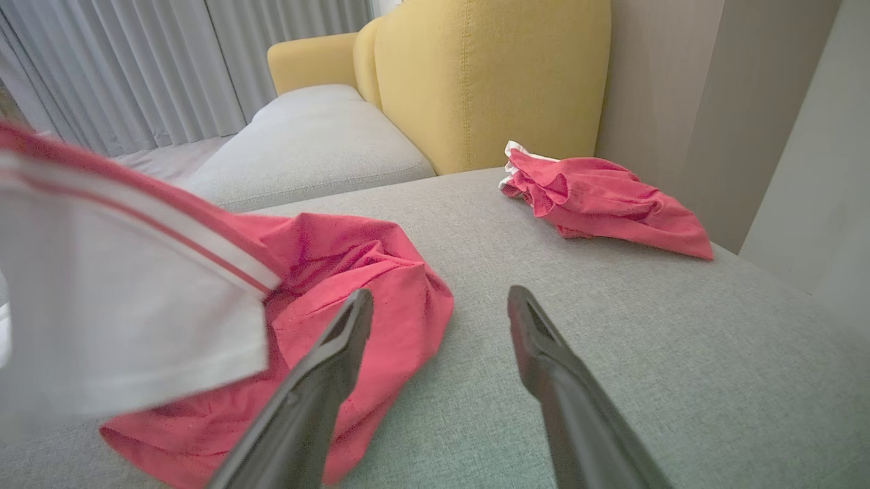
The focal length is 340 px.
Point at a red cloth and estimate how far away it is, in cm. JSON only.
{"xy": [587, 195], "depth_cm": 27.4}
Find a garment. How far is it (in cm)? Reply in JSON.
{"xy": [179, 296], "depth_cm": 16.9}
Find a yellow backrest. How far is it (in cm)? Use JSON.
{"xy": [487, 77], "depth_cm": 56.6}
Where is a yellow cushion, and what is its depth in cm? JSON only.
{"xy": [363, 45], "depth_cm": 160.3}
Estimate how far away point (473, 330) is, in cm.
22.6
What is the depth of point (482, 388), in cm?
19.2
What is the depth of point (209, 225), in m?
0.175
